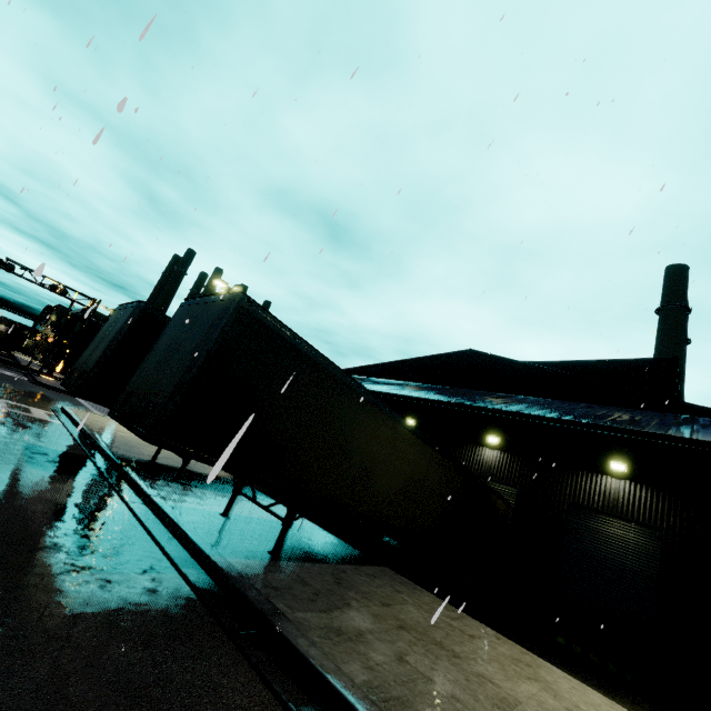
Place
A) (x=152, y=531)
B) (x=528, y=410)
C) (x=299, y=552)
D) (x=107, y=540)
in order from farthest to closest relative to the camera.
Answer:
(x=528, y=410) → (x=299, y=552) → (x=152, y=531) → (x=107, y=540)

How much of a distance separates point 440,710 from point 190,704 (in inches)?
109

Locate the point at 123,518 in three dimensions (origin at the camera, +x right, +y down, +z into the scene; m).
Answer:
(-4.66, 3.27, 7.15)

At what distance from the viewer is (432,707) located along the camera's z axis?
4.09m

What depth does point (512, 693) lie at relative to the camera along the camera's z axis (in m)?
5.08

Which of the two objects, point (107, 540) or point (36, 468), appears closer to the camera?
point (107, 540)

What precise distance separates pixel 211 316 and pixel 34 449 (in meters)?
7.79

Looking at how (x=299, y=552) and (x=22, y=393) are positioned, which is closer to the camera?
(x=299, y=552)

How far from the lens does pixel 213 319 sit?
20.5 ft

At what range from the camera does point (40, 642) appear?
11.1 ft

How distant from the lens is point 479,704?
4484 mm

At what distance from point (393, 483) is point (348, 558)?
2.17 m

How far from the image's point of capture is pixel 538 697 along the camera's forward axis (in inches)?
207

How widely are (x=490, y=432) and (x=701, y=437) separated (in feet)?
30.8

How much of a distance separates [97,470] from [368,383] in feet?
40.6

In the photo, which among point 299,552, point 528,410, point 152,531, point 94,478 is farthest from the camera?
point 528,410

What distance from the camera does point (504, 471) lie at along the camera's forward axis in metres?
16.7

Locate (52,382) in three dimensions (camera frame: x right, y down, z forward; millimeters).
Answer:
(-26598, 2391, 31234)

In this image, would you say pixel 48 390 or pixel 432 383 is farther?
pixel 48 390

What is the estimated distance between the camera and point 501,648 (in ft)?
21.9

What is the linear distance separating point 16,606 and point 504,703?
599cm

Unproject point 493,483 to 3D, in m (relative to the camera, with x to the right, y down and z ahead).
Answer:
(6.63, 6.15, 17.03)

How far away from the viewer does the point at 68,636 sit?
358 centimetres
